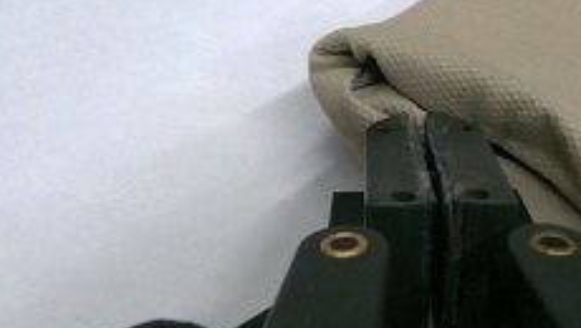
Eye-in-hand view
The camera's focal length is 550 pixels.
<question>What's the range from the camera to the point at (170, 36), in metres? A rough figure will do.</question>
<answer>0.14 m</answer>
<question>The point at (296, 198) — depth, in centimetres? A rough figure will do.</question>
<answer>12 cm</answer>
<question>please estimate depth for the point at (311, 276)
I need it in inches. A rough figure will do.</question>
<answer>3 in</answer>
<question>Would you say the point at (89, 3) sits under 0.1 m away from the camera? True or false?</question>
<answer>false</answer>
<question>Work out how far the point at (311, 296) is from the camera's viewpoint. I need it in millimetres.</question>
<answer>65 mm</answer>
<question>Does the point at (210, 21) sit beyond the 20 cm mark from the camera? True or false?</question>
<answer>false</answer>
